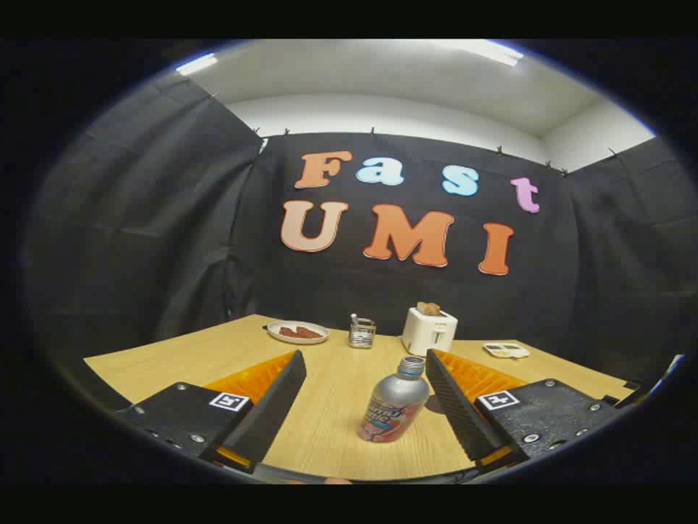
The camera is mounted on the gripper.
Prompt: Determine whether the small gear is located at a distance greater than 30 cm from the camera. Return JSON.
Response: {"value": null}

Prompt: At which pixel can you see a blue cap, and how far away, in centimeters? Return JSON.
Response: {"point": null, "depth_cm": null}

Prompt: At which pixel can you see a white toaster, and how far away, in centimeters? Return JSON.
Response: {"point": [429, 329], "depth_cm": 60.3}

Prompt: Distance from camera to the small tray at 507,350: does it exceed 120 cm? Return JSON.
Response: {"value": false}

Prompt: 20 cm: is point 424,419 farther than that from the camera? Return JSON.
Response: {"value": true}

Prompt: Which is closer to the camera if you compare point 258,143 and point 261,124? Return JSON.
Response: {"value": "point 258,143"}

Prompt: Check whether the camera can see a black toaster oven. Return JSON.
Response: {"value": false}

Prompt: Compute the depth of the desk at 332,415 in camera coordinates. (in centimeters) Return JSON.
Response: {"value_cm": 31.7}

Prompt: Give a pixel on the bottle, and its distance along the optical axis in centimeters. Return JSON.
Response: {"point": [395, 409], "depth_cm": 21.8}

